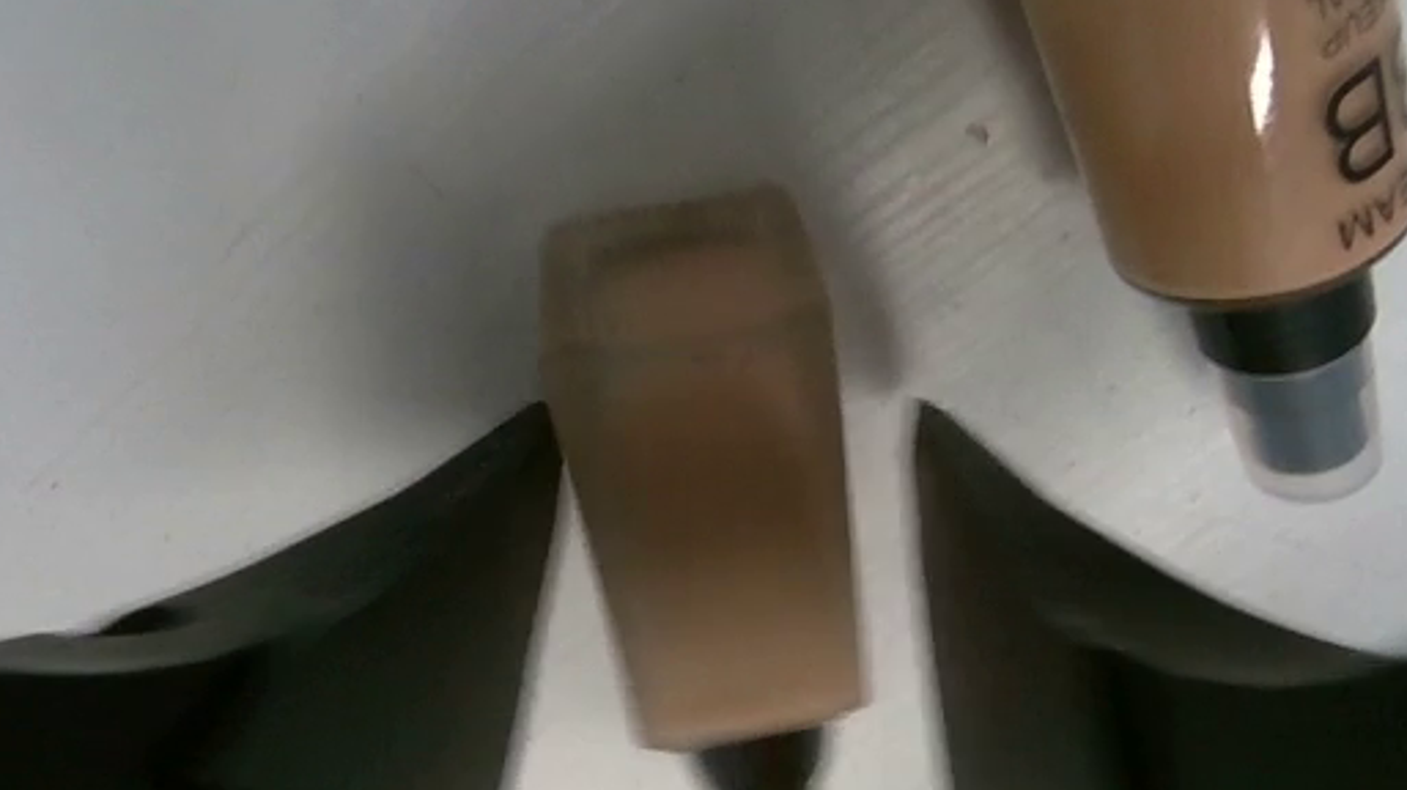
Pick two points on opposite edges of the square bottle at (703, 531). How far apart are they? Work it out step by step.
Actual size ≈ 3.1 cm
Opposite edges: (589, 550), (849, 507)
Apparent size = sqrt((849 - 589)^2 + (550 - 507)^2) = 264 px
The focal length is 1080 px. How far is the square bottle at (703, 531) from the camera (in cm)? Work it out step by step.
Distance from the camera = focal length * actual size / apparent size = 1080 * 3.1 / 264 = 12.7 cm
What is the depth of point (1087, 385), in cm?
16.2
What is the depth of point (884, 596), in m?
0.177
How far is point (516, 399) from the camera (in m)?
0.147
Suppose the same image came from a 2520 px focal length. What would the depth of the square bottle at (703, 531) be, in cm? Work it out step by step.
Distance from the camera = focal length * actual size / apparent size = 2520 * 3.1 / 264 = 29.6 cm
